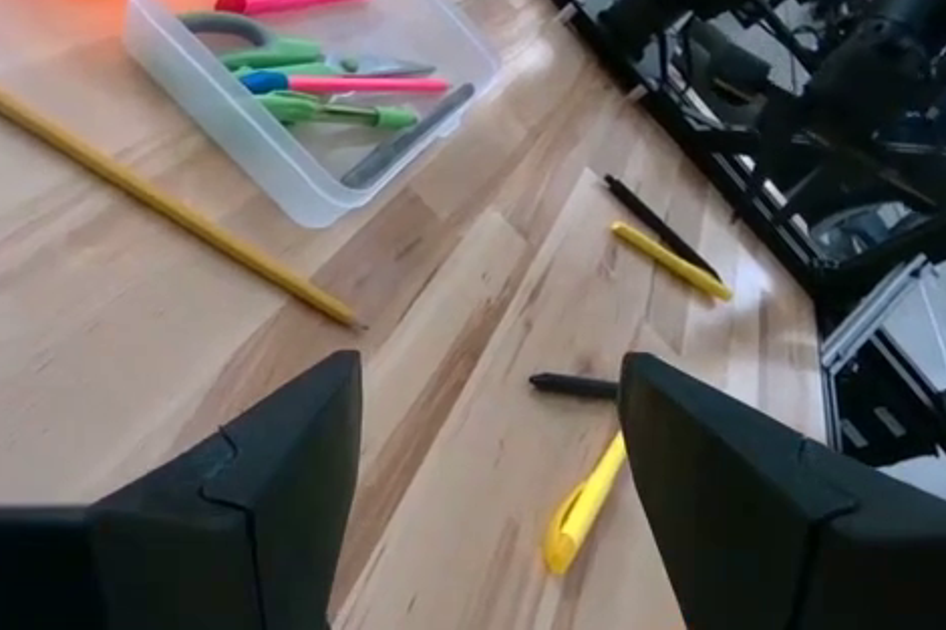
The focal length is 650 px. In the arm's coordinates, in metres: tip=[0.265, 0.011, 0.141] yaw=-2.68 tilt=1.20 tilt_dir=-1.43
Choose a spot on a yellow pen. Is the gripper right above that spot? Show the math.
Yellow pen: pixel (578, 512)
Where the gripper would land: (174, 590)
Error right in the picture ≈ 0.173 m
Error up in the picture ≈ 0.063 m
Picture right, in the arm's axes = (cos(yaw), sin(yaw)) = (cos(-2.68), sin(-2.68)) = (-0.895, -0.445)
Picture up, in the arm's axes = (-sin(yaw), cos(yaw)) = (0.445, -0.895)
Move = error right * picture right + error up * picture up = 0.173 * (-0.895, -0.445) + 0.063 * (0.445, -0.895) = (-0.127, -0.133) m
Target = tip + move = (0.265, 0.011) + (-0.127, -0.133) = (0.138, -0.122) m
Length of the move = sqrt((-0.127)^2 + (-0.133)^2) = 0.184 m
Lined up (within 0.02 m)? 0.184 >= 0.02, so no
